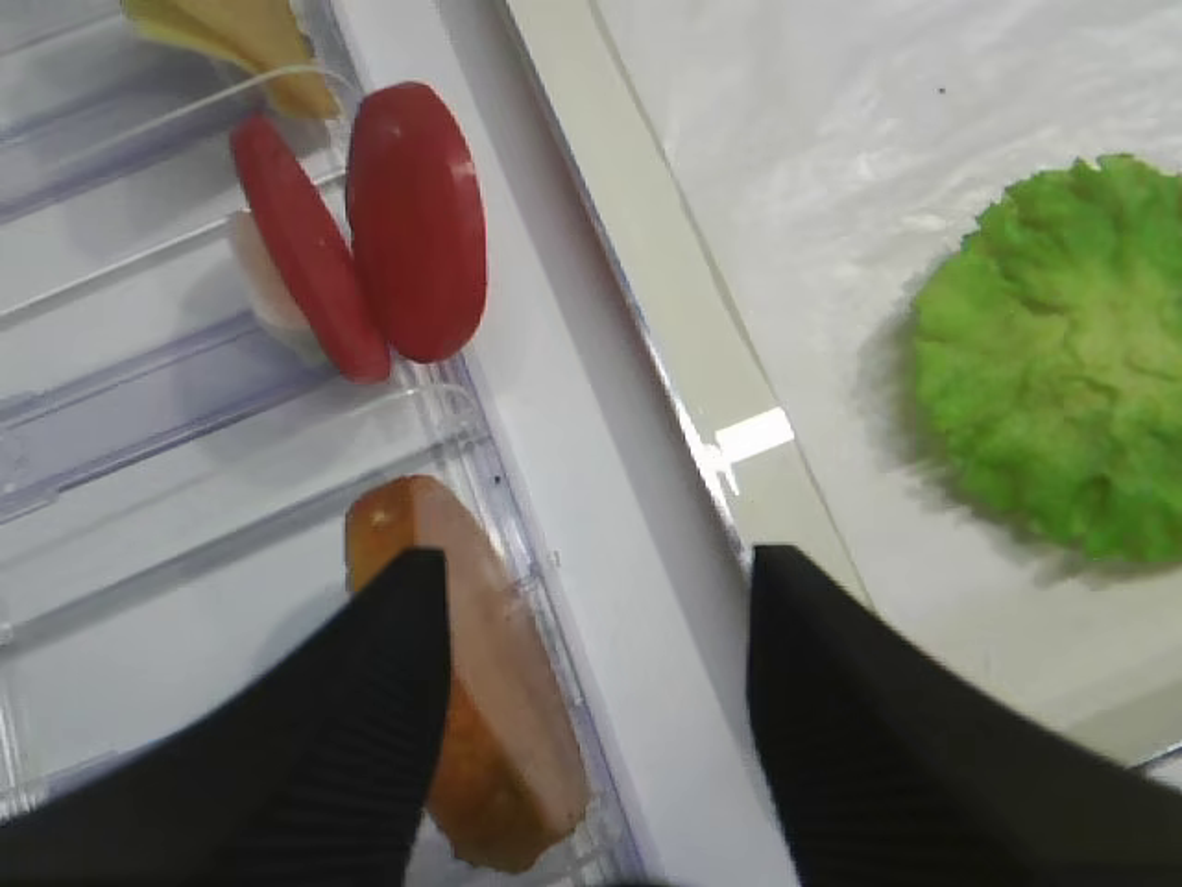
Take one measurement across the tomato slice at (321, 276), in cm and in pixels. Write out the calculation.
Physical span ≈ 7.8 cm
Edges: (244, 122), (374, 382)
Span in pixels = sqrt((374 - 244)^2 + (382 - 122)^2) = 291 px
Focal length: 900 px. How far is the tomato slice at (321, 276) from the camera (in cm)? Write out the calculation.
Distance = focal length * physical span / span in pixels = 900 * 7.8 / 291 = 24.1 cm
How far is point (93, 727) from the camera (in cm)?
28.6
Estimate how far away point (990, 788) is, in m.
0.06
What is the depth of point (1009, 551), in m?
0.27
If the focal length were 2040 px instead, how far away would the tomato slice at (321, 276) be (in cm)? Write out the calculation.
Distance = focal length * physical span / span in pixels = 2040 * 7.8 / 291 = 54.7 cm
